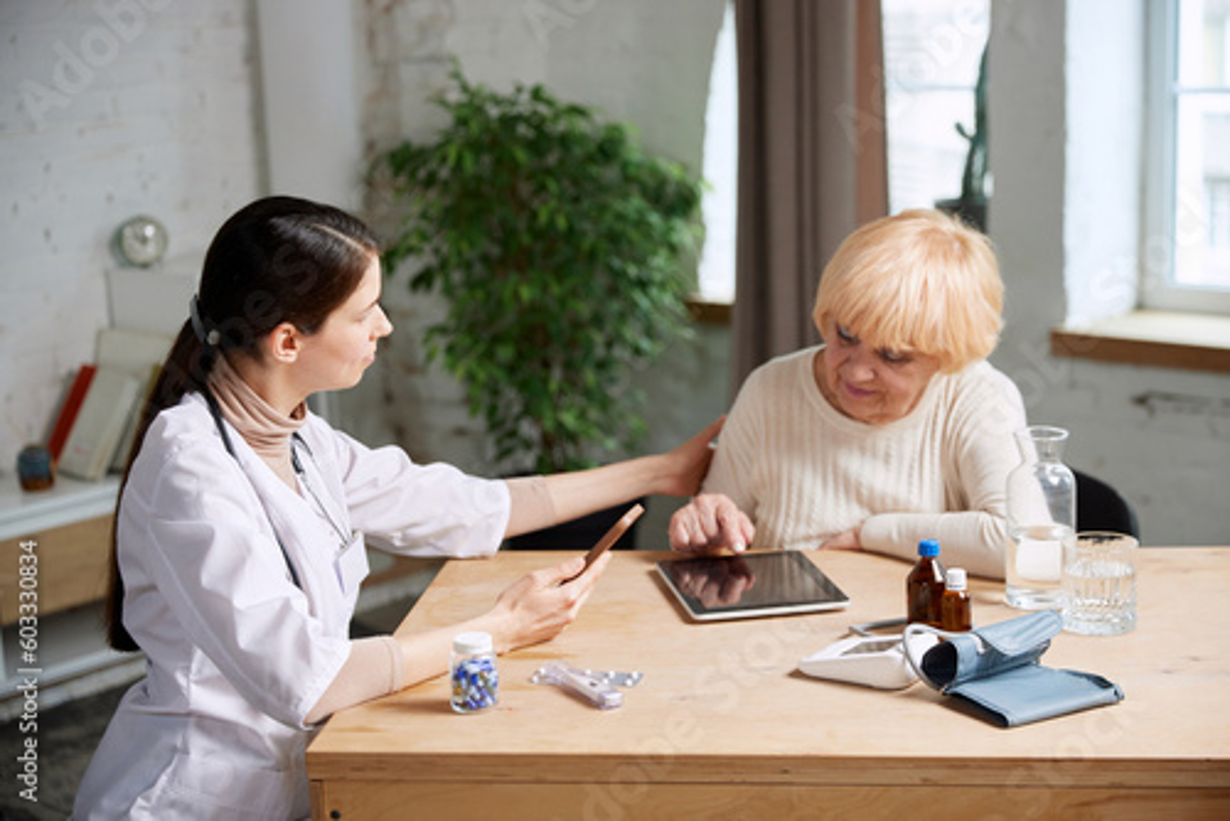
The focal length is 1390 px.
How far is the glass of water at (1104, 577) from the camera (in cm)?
207.6
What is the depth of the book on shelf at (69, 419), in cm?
426.2
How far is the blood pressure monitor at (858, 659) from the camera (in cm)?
189.7
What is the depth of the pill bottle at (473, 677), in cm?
185.5
